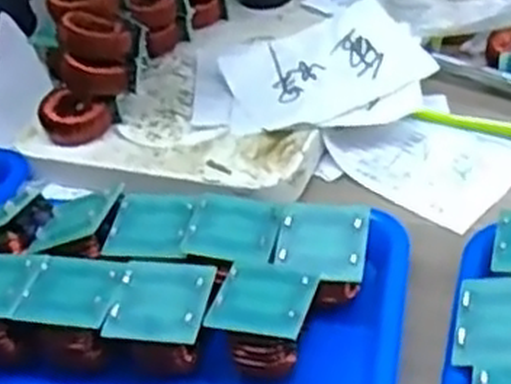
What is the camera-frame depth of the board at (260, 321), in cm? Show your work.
Edge pixels: (279, 266), (248, 376)
Real size parallel to the image plane ≈ 5.7 cm
Size in pixels = sqrt((279 - 248)^2 + (376 - 266)^2) = 114 px
Focal length ≈ 830 px
Distance from the camera = focal length * real size / size in pixels = 830 * 5.7 / 114 = 41.5 cm
